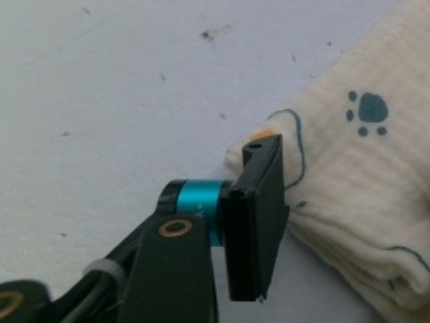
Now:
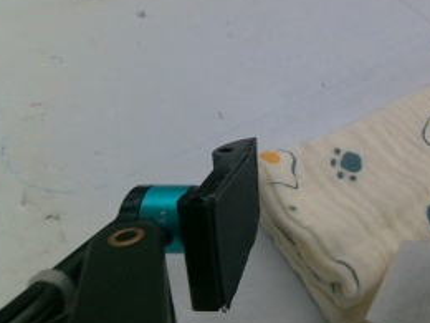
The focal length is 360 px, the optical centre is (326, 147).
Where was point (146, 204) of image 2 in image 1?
on the gripper
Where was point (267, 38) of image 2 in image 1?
out of view
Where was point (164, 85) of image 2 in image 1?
out of view
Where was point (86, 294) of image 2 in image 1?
on the gripper
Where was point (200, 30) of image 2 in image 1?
out of view
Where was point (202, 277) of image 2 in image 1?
on the gripper
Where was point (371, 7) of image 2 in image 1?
out of view
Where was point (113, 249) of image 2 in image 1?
on the gripper
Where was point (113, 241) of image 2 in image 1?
on the gripper
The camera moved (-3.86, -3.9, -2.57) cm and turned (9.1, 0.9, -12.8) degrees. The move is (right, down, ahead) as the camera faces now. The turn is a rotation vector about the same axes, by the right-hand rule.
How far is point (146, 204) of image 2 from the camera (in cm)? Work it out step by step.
In image 1: it moves with the camera, so can't triangulate
Depth ≈ 7.7 cm
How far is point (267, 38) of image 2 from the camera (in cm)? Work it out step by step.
In image 1: out of view, so can't triangulate
Depth ≈ 24.1 cm
